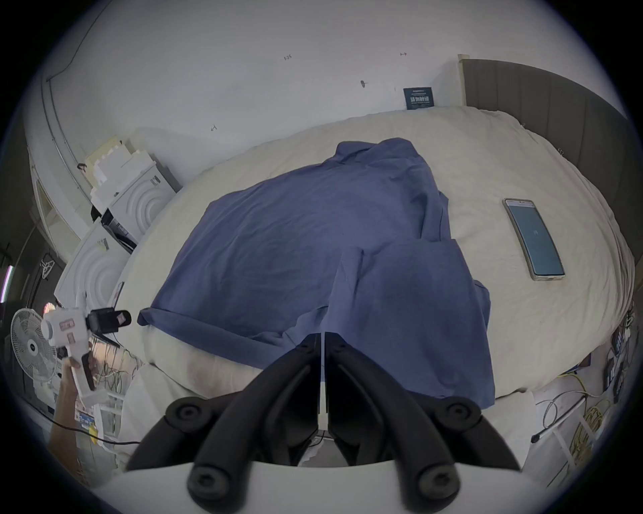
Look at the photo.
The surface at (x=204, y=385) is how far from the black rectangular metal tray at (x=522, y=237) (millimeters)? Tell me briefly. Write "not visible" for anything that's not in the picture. not visible
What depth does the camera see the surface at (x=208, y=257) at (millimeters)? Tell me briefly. About 382 mm from the camera.
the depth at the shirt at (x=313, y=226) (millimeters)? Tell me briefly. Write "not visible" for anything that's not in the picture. Approximately 334 mm.
